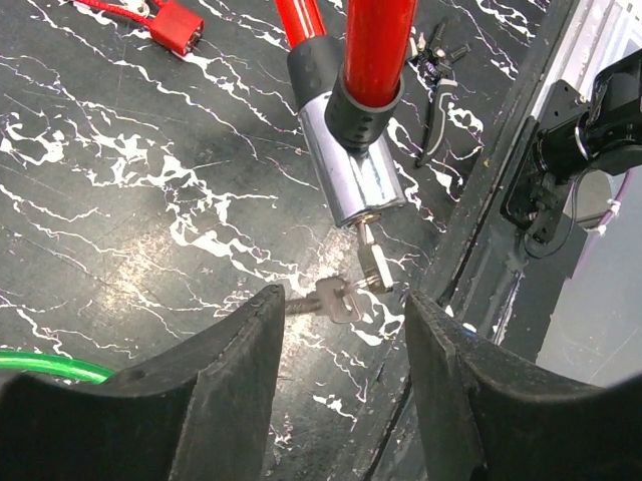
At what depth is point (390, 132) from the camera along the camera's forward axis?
0.427 m

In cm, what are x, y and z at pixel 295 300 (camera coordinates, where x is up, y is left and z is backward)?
(-5.1, 2.1, -37.2)

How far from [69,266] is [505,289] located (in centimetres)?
39.3

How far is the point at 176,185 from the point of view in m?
0.358

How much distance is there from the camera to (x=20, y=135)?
33.1 cm

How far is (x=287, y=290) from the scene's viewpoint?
0.371 m

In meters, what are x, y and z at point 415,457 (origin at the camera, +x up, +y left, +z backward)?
(-0.196, -0.086, -0.383)

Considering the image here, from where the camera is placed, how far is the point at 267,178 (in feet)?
1.252

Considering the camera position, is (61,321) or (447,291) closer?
(61,321)

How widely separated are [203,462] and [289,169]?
1.099ft

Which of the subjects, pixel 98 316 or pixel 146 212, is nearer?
pixel 98 316

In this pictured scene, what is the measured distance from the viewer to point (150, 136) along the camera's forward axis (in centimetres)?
35.8

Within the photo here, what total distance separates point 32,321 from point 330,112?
295mm

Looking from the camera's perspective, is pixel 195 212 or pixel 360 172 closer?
pixel 360 172

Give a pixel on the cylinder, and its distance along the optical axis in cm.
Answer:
[353,184], 13.2 cm

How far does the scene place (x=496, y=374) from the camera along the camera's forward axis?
0.239 feet

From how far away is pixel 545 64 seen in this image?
51.5 cm

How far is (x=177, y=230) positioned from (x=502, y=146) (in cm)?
35.0
